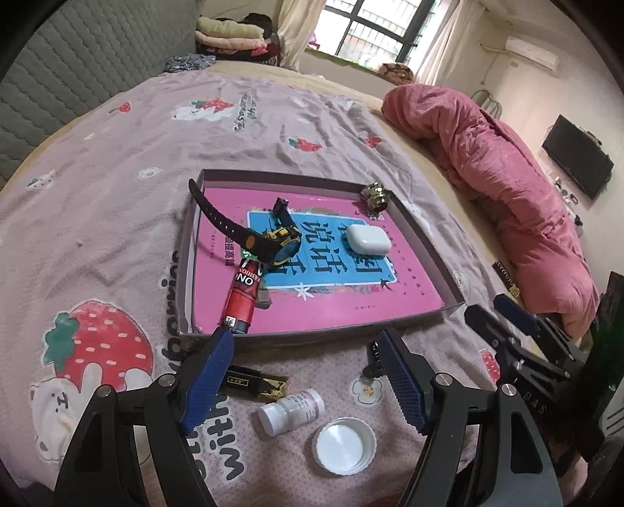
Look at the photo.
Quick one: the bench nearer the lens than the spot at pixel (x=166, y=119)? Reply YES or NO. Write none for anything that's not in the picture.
none
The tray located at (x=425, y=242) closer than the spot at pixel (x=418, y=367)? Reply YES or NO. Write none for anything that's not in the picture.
NO
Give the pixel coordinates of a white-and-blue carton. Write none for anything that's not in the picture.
none
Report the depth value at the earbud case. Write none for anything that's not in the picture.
The earbud case sits about 29 centimeters away.
